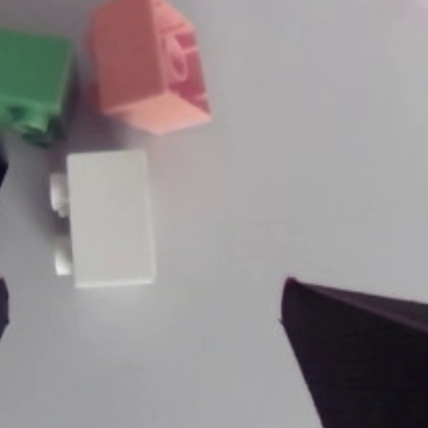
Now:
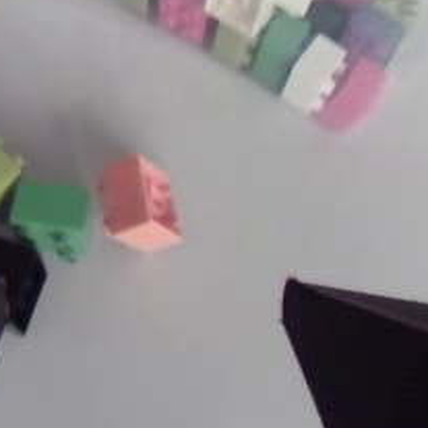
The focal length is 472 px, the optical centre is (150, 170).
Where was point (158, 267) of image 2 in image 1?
[171, 158]
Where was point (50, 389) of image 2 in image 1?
[12, 338]
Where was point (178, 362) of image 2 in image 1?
[195, 304]
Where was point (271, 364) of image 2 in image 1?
hidden
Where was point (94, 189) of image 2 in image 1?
[78, 41]
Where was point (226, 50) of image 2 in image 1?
out of view
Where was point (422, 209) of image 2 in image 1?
out of view
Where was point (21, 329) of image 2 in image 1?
out of view
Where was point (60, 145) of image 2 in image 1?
out of view
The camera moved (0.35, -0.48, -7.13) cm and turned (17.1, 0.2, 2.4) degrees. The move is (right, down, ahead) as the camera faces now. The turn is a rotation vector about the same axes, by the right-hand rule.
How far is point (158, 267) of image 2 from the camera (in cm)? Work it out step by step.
Same point in image 1: (171, 158)
Lens distortion: small
Corrected for the turn = (171, 158) rotated by (-17.1, -0.2, -2.4) degrees = (173, 301)
Parallax in y = 301 - 267 = 34 px
Pixels from centre = 301 - 170 = 131 px
Depth = (focal length * move down - pixels from centre * move ahead) / parallax = (472 * (-0.48) - 131 * (-7.13)) / 34 = (-226.56 - (-934.03)) / 34 = 707.47 / 34 = 20.8 cm
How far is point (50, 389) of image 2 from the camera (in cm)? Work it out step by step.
Same point in image 1: (12, 338)
Lens distortion: too large to triangulate
Depth by eye ~ 18.0 cm
